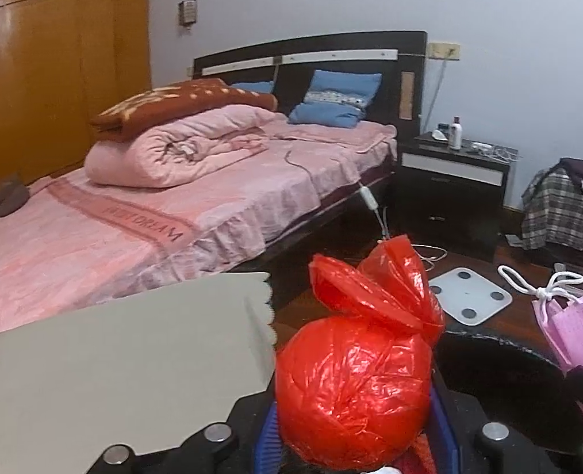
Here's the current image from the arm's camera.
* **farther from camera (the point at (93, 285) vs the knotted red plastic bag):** the point at (93, 285)
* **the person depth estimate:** not in the image
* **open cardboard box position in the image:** open cardboard box not visible
